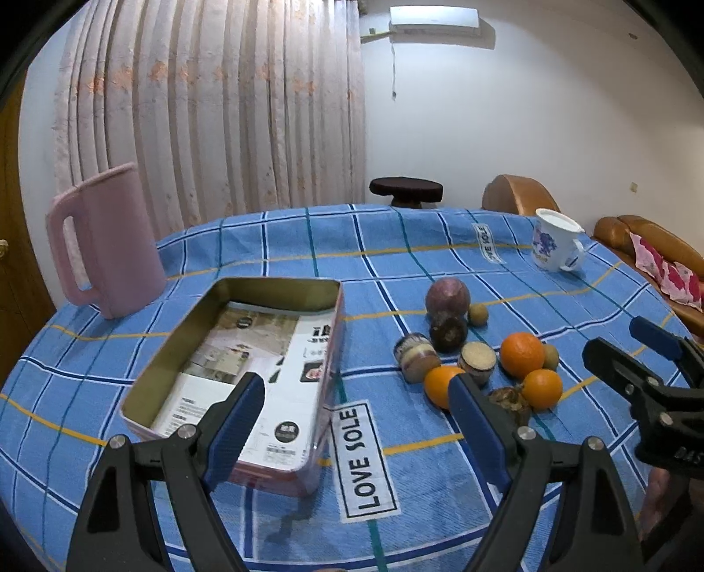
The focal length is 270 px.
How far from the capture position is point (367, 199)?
2577mm

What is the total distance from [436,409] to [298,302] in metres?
0.184

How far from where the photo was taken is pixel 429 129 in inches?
82.51

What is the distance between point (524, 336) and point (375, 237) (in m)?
0.288

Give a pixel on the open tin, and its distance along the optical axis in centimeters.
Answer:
(282, 288), 28.9 centimeters

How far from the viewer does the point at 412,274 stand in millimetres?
379

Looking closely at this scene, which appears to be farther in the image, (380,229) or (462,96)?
(462,96)

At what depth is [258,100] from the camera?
1.024 m

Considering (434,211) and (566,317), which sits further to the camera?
(434,211)

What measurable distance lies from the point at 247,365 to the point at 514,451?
0.229m

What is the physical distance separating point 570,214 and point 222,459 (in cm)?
311.7

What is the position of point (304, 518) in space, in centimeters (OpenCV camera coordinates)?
(-3.1, 13.3, 12.6)

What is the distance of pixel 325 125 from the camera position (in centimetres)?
174.9

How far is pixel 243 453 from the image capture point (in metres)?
0.162

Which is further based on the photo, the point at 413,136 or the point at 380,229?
the point at 413,136

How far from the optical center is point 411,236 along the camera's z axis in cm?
43.9

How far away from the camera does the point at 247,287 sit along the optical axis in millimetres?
291

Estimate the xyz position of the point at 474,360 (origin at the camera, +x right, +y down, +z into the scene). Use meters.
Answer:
(0.098, 0.047, 0.204)
